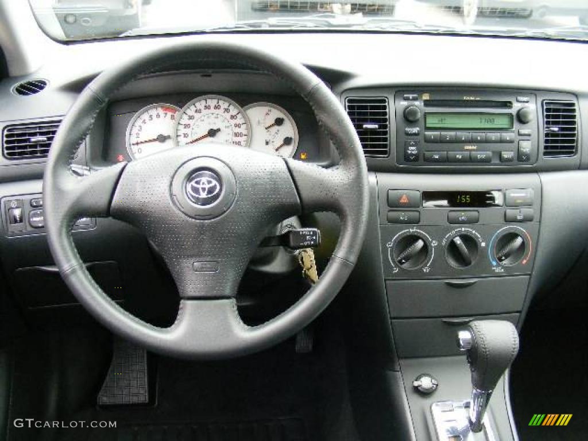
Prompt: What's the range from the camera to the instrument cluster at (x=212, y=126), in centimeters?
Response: 137.2

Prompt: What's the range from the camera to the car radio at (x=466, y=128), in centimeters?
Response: 139.8

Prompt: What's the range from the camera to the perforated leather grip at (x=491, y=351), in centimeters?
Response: 123.6

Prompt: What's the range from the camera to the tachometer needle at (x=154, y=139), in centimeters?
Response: 138.1

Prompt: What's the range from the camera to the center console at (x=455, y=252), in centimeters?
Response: 141.8

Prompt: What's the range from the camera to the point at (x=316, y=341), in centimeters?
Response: 174.6

